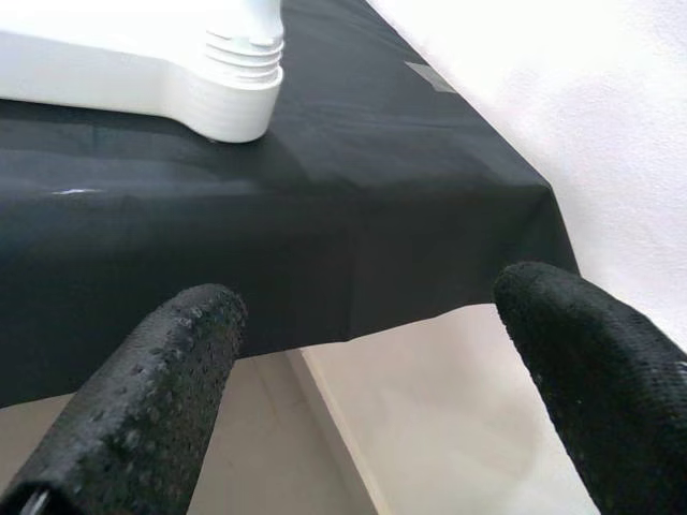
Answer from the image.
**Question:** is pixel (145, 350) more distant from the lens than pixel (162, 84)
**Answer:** Nope.

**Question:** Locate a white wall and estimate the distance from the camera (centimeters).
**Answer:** (558, 108), 42 cm

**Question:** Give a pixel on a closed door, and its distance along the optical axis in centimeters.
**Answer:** The camera can't see the closed door from here.

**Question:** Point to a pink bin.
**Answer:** I don't see the pink bin anywhere in the frame.

